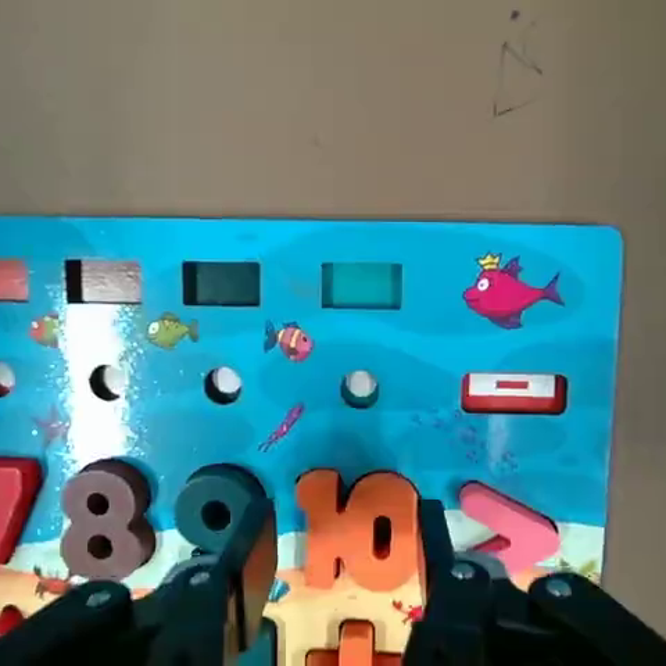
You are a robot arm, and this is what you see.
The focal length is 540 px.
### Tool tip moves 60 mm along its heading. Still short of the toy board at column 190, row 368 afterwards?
No

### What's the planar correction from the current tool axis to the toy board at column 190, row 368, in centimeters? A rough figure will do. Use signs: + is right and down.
-5, -4

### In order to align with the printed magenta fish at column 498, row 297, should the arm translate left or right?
right

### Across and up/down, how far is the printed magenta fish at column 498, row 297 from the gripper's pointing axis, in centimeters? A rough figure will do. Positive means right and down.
5, -6

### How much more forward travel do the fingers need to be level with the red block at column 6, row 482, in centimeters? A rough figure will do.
2

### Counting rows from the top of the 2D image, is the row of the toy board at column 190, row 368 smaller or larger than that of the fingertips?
Smaller

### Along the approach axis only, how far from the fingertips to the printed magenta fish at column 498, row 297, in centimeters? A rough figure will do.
2

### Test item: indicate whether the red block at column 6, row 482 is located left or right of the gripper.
left

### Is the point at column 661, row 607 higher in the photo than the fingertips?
No

